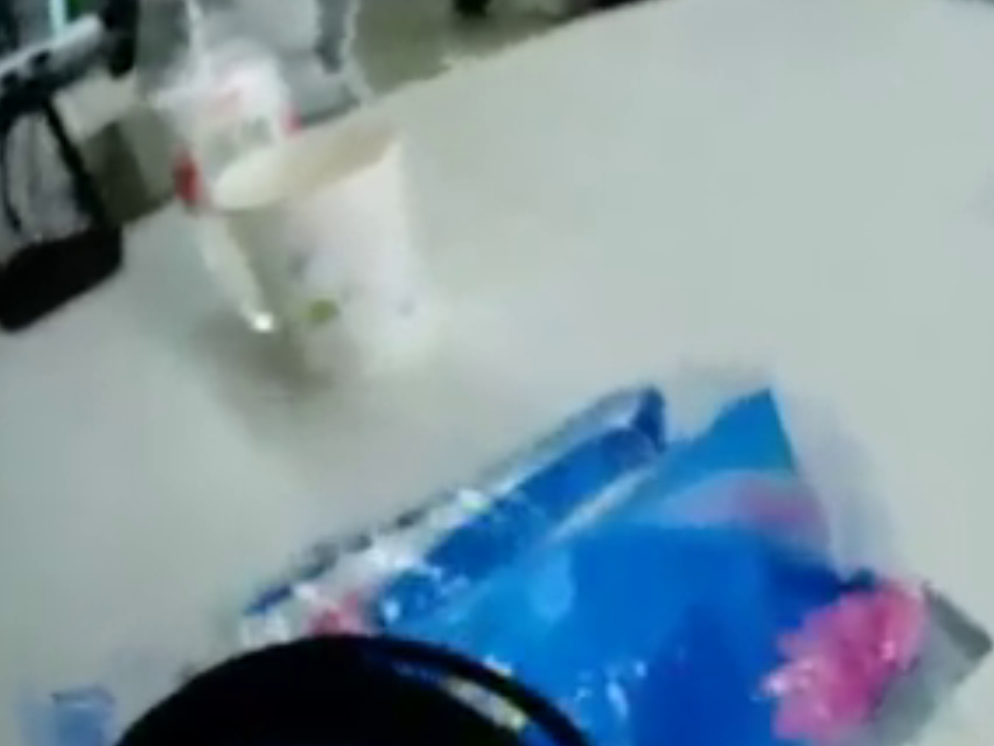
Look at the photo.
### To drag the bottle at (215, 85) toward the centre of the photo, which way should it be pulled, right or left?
Right.

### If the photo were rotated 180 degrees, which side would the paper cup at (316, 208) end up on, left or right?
Right.

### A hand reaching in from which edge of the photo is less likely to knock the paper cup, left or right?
Right.

